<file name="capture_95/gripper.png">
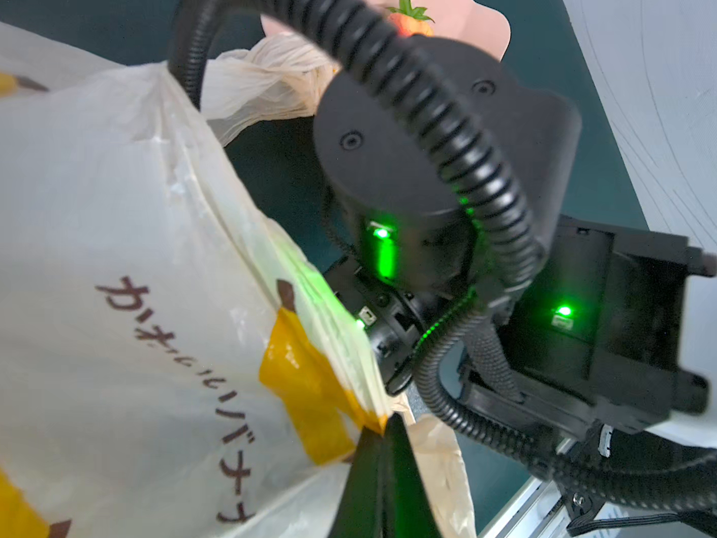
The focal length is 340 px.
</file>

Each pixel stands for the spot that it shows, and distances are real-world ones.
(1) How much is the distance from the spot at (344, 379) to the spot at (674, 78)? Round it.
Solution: Roughly 64 cm in a straight line.
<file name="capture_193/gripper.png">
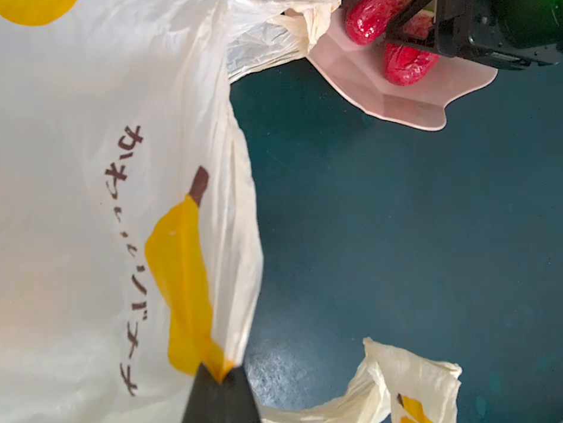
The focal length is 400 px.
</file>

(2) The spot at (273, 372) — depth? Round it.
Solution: The camera is 34 cm from the spot at (273, 372).
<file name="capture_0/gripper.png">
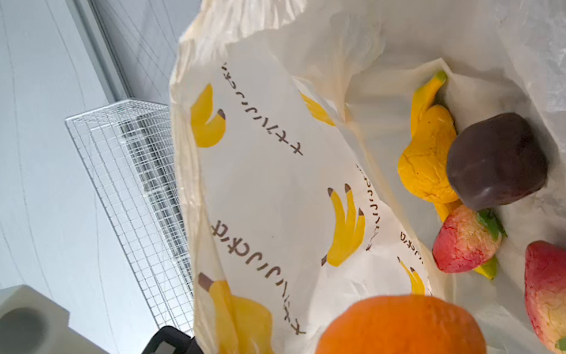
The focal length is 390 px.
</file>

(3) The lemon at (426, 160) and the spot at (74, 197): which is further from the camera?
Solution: The spot at (74, 197) is further.
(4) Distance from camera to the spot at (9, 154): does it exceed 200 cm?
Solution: no
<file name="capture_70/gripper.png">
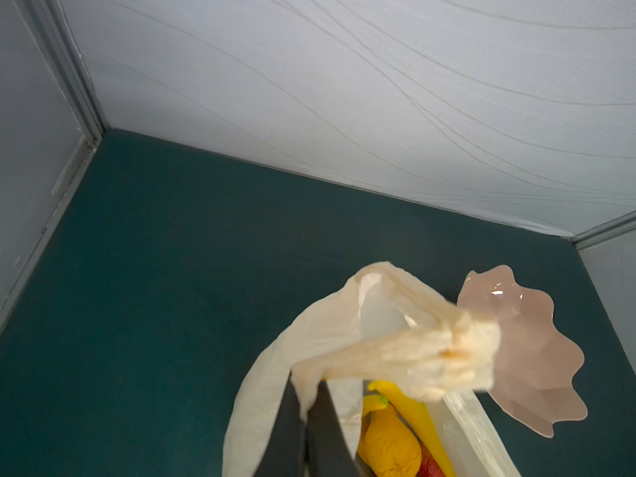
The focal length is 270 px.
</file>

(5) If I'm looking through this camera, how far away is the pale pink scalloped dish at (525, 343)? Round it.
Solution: I'd say 53 cm.
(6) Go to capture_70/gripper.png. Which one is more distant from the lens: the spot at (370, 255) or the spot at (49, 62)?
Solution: The spot at (370, 255), it's more distant.
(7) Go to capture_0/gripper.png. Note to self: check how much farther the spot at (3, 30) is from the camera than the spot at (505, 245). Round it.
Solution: About 46 cm further away.
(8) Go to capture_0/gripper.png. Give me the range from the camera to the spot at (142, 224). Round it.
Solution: About 76 cm.
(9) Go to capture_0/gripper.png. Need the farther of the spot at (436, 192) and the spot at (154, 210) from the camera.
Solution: Farther: the spot at (154, 210)
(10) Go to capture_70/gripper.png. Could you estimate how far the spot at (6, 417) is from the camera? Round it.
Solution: Roughly 28 cm from the viewpoint.
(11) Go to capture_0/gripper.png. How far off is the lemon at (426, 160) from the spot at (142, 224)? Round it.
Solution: Estimated: 57 cm.
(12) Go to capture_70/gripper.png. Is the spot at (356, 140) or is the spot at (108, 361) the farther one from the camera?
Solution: It's the spot at (356, 140).
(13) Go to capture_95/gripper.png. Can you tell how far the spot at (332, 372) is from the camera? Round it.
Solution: The camera is 10 cm from the spot at (332, 372).
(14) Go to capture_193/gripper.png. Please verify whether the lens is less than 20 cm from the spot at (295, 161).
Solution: no
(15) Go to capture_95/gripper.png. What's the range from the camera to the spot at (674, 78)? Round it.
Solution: That's 44 cm.
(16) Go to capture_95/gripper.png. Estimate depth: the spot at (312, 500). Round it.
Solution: Estimated at 11 cm.
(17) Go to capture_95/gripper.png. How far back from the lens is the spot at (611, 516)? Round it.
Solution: 38 cm, roughly.
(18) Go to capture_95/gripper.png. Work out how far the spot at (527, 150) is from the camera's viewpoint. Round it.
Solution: Around 8 cm.
